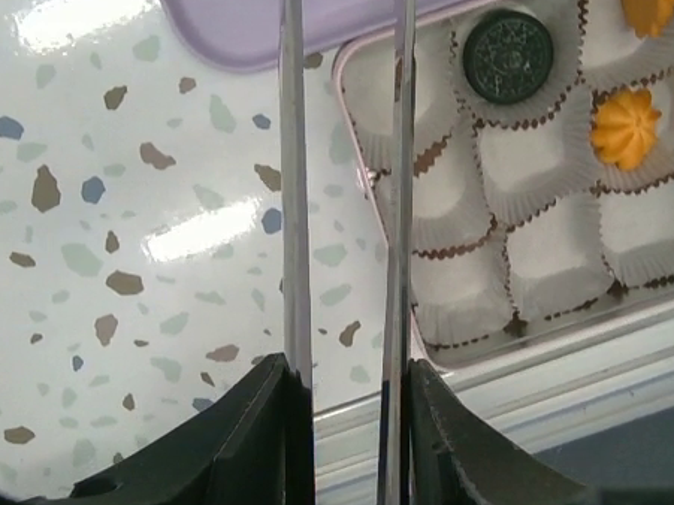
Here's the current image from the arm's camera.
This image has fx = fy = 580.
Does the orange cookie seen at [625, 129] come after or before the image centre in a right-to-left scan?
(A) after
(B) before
(B)
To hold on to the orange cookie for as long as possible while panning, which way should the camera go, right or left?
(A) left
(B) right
(B)
